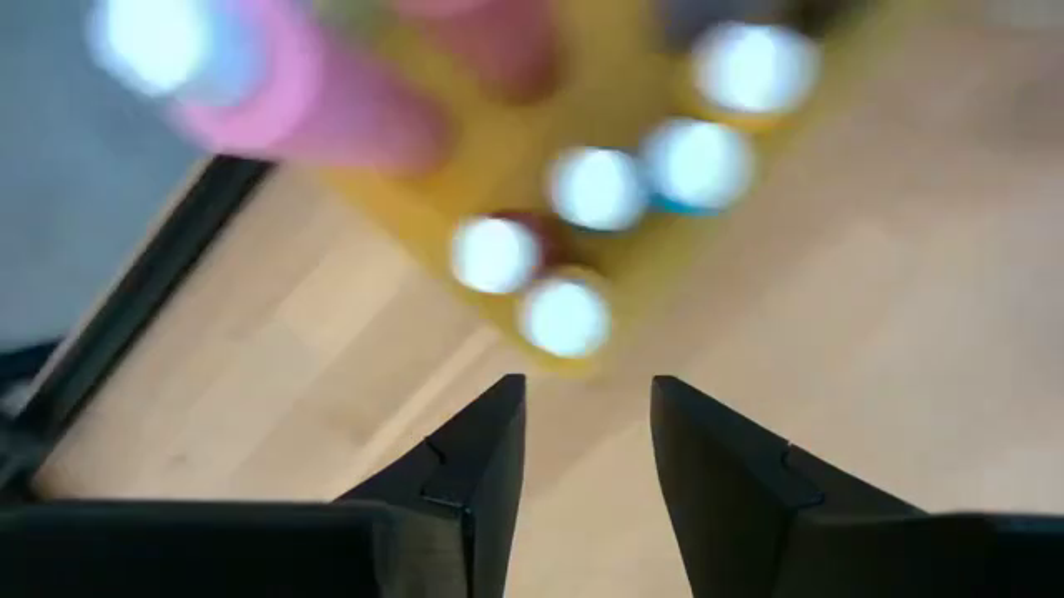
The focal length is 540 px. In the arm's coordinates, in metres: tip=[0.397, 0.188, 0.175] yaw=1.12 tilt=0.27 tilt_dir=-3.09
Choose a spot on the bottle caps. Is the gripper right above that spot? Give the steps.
Bottle caps: at (566, 313)
Spot straight below the gripper: (597, 332)
Gap right in the picture ~ -0.010 m
Gap up in the picture ~ 0.007 m
Picture right, in the arm's axes = (cos(yaw), sin(yaw)) = (cos(1.12), sin(1.12)) = (0.436, 0.900)
Picture up, in the arm's axes = (-sin(yaw), cos(yaw)) = (-0.900, 0.436)
Move = gap right * picture right + gap up * picture up = -0.010 * (0.436, 0.900) + 0.007 * (-0.900, 0.436) = (-0.011, -0.006) m
Target = tip + move = (0.397, 0.188) + (-0.011, -0.006) = (0.386, 0.182) m
Distance to move = sqrt((-0.011)**2 + (-0.006)**2) = 0.013 m
Lined up (within 0.02 m)? 0.013 < 0.02, so yes
